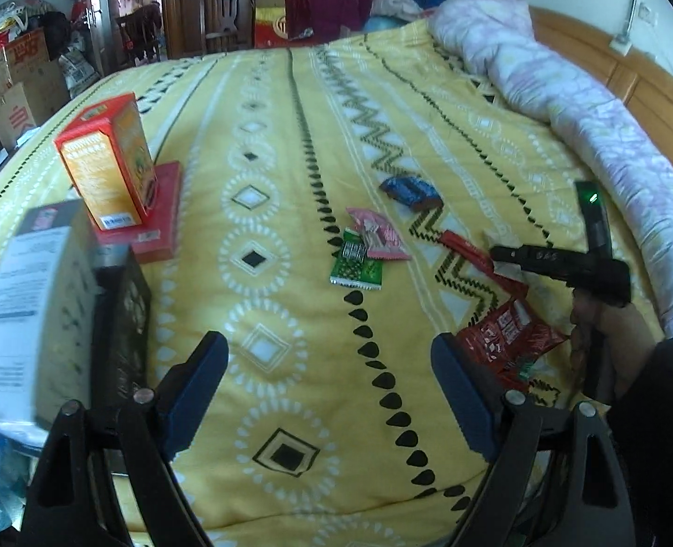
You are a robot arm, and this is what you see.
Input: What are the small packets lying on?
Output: A bed
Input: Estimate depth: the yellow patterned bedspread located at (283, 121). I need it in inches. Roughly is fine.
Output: about 18 inches
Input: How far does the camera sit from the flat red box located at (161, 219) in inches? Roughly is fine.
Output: about 11 inches
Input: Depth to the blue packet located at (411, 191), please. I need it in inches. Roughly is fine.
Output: about 14 inches
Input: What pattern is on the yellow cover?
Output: Diamonds, zigzags and rows of dark teardrops
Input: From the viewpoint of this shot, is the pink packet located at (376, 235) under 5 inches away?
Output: no
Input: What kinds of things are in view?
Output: Boxes, small packets, bedding, a hand holding a black device, black gripper jaws
